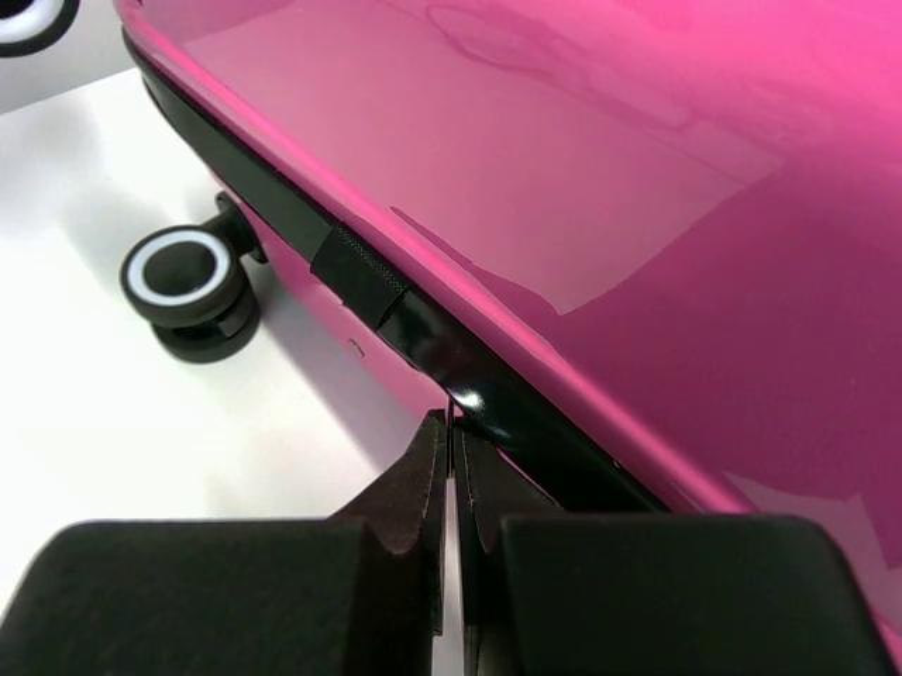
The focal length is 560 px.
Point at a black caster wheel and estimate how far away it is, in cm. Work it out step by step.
Location: (183, 278)
Opposite edges: (161, 231), (219, 358)
Size in pixels = √((219 - 161)² + (358 - 231)²) = 140 px
Actual size ≈ 6.6 cm
Distance = focal length × actual size / size in pixels = 560 × 6.6 / 140 = 26.4 cm
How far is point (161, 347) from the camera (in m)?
0.288
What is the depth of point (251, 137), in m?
0.157
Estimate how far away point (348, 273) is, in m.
0.139
